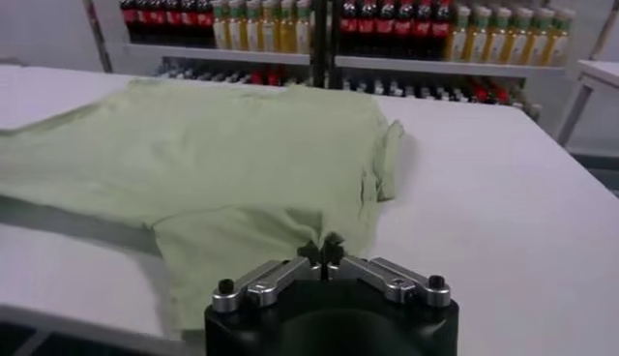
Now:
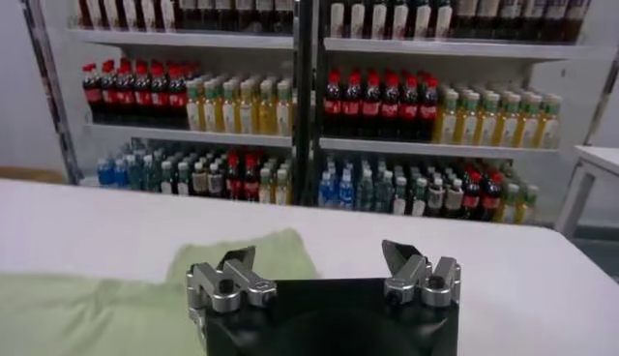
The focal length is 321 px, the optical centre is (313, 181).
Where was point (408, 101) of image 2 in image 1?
[421, 18]
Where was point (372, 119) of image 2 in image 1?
[386, 37]
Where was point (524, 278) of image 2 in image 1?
[475, 130]
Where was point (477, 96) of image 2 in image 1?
[488, 12]
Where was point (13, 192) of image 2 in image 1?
[91, 78]
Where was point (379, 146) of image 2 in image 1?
[392, 64]
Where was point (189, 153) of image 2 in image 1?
[216, 73]
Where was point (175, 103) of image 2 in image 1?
[203, 22]
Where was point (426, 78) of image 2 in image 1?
out of view
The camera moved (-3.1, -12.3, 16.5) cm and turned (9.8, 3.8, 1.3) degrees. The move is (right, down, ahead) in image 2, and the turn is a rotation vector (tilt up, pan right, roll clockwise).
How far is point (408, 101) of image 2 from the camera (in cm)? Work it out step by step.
Same point in image 1: (421, 18)
Lens distortion: small
Corrected for the turn = (421, 18) rotated by (-9.8, -3.8, -1.3) degrees = (389, 82)
Parallax in x = 389 - 408 = -19 px
Pixels from centre = 389 - 313 = 76 px
Depth = (focal length * move right - pixels from centre * move ahead) / parallax = (321 * (-3.1) - 76 * 16.5) / (-19) = (-995.1 - 1254) / (-19) = -2249.1 / (-19) = 118.4 cm
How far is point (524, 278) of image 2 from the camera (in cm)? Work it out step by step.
Same point in image 1: (475, 130)
Lens distortion: small
Corrected for the turn = (475, 130) rotated by (-9.8, -3.8, -1.3) degrees = (447, 183)
Parallax in y = 183 - 278 = -95 px
Pixels from centre = 183 - 181 = 2 px
Depth = (focal length * move down - pixels from centre * move ahead) / parallax = (321 * (-12.3) - 2 * 16.5) / (-95) = (-3948.3 - 33) / (-95) = -3981.3 / (-95) = 41.9 cm
